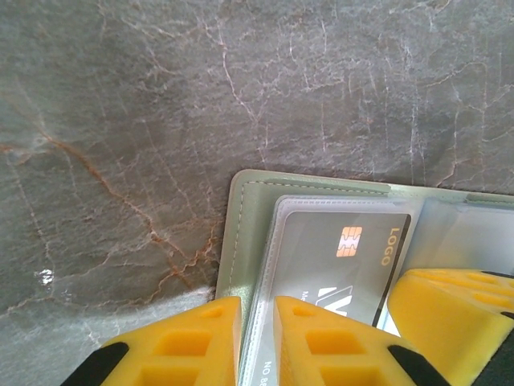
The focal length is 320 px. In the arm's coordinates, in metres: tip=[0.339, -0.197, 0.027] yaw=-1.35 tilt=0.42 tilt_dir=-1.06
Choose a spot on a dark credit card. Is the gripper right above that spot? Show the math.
Dark credit card: at (341, 265)
Where the gripper would land: (243, 289)
Gap right in the image ~ 0.034 m
Gap up in the image ~ 0.003 m
Image right, in the arm's axes = (cos(yaw), sin(yaw)) = (cos(-1.35), sin(-1.35)) = (0.219, -0.976)
Image up, in the arm's axes = (-sin(yaw), cos(yaw)) = (0.976, 0.219)
Move = gap right * image right + gap up * image up = 0.034 * (0.219, -0.976) + 0.003 * (0.976, 0.219) = (0.010, -0.033) m
New position = tip + move = (0.339, -0.197) + (0.010, -0.033) = (0.349, -0.230) m
Length of the move = sqrt(0.010**2 + (-0.033)**2) = 0.034 m
Lined up (within 0.02 m)? 0.034 >= 0.02, so no
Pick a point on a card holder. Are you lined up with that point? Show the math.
Card holder: at (238, 217)
Where the gripper would land: (243, 289)
Gap right in the image ~ 0.000 m
Gap up in the image ~ 0.025 m
Image right, in the arm's axes = (cos(yaw), sin(yaw)) = (cos(-1.35), sin(-1.35)) = (0.219, -0.976)
Image up, in the arm's axes = (-sin(yaw), cos(yaw)) = (0.976, 0.219)
Move = gap right * image right + gap up * image up = 0.000 * (0.219, -0.976) + 0.025 * (0.976, 0.219) = (0.024, 0.005) m
New position = tip + move = (0.339, -0.197) + (0.024, 0.005) = (0.363, -0.192) m
Length of the move = sqrt(0.024**2 + 0.005**2) = 0.025 m
Lined up (within 0.02 m)? 0.025 >= 0.02, so no
